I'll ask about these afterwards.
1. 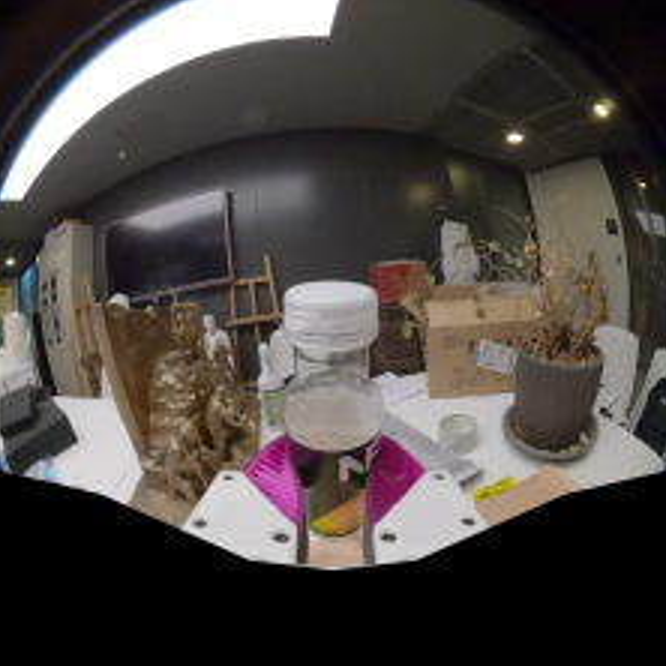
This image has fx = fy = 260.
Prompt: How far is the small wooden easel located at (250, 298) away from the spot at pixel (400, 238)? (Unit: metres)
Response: 1.48 m

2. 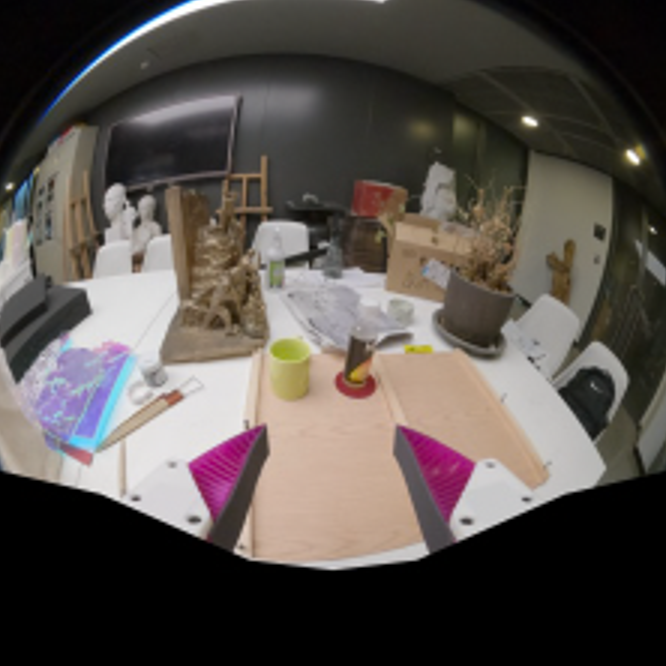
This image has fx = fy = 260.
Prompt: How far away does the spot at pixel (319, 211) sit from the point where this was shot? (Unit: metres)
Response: 2.22 m

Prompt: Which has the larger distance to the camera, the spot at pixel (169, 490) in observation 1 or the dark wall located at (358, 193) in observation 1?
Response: the dark wall located at (358, 193) in observation 1

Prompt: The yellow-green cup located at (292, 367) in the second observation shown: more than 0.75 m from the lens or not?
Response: no

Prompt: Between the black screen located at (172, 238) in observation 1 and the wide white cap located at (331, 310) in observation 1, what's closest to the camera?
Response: the wide white cap

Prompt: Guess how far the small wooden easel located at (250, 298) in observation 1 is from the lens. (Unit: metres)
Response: 2.20 m

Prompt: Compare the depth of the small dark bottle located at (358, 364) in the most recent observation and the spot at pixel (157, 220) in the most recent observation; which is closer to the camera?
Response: the small dark bottle located at (358, 364) in the most recent observation

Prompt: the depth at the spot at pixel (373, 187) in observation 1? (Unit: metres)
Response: 2.20 m

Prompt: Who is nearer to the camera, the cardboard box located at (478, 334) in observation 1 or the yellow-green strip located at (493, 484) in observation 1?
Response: the yellow-green strip

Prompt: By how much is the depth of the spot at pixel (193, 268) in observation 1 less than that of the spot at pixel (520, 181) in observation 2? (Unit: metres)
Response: 0.67 m

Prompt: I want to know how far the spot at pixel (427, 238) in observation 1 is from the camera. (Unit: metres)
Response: 2.34 m

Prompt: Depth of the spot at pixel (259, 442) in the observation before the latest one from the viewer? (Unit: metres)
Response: 0.57 m

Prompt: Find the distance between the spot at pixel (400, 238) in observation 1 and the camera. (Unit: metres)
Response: 2.30 m

